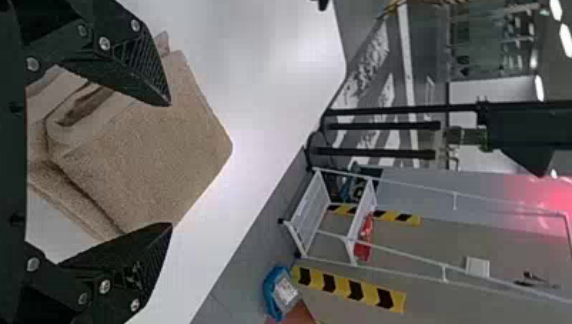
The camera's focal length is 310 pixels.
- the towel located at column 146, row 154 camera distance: 0.30 m
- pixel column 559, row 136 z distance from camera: 1.65 m
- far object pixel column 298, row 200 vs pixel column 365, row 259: Pixel column 298, row 200
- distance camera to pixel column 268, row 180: 0.56 m
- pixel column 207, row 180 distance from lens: 0.37 m
